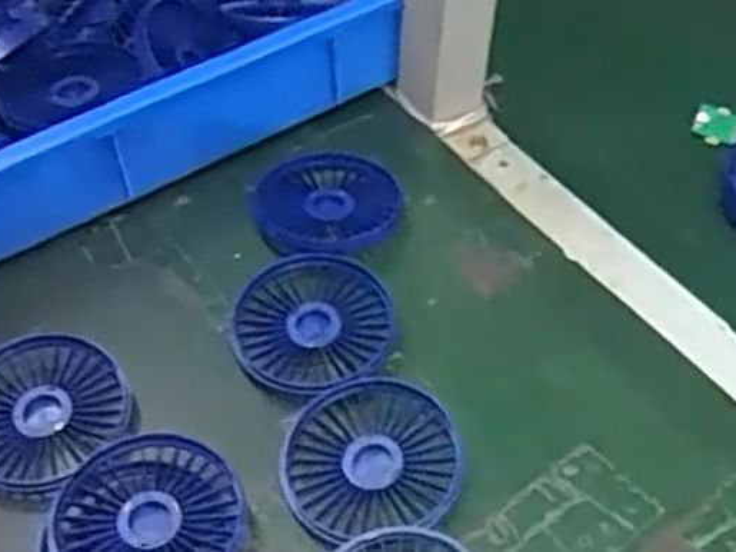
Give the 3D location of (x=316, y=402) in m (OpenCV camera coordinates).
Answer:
(-0.026, 0.065, 0.527)

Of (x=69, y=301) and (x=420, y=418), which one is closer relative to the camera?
(x=420, y=418)

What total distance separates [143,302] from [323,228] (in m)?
0.112

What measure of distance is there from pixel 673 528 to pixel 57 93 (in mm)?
420

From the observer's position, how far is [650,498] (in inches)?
19.66

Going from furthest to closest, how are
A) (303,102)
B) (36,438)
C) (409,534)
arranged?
(303,102) > (36,438) > (409,534)

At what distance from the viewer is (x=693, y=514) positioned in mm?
492

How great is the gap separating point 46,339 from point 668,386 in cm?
32.6

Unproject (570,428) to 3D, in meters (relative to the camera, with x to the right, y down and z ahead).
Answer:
(0.102, 0.076, 0.519)

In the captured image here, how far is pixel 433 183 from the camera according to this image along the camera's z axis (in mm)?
627

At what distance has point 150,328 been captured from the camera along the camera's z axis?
597 millimetres

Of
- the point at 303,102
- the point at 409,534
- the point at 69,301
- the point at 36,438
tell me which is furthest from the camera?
the point at 303,102

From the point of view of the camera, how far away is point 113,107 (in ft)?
1.862

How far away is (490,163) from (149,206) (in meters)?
0.213

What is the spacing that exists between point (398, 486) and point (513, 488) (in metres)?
0.057

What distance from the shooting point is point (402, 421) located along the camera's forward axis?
1.686 feet

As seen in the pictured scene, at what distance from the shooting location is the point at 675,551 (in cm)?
48.1

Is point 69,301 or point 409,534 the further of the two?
point 69,301

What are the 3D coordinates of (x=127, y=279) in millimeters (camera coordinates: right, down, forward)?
(-138, 2, 592)

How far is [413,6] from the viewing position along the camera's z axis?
62.8cm

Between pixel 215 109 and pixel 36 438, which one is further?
pixel 215 109

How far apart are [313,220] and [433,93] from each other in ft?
0.410

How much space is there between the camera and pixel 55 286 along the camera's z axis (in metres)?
0.596
